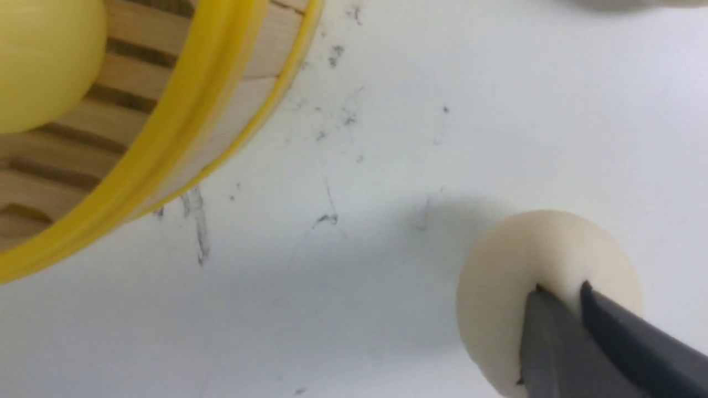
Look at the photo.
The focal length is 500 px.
Query: Range to the point at (241, 58), in millimetres? No need to be exact.
Result: 100
Query: Pick the farther one: the point at (398, 38) or the point at (149, 187).
Result: point at (398, 38)
Query: Camera-to-point at (131, 298) range, in millimetres? No need to be exact.
Result: 188
Query: Do you think the point at (10, 324) or the point at (81, 64) is closer to the camera?
Result: point at (81, 64)
Query: How much distance separates the camera from the point at (583, 333), in millimetres? No need to be exact.
Result: 89
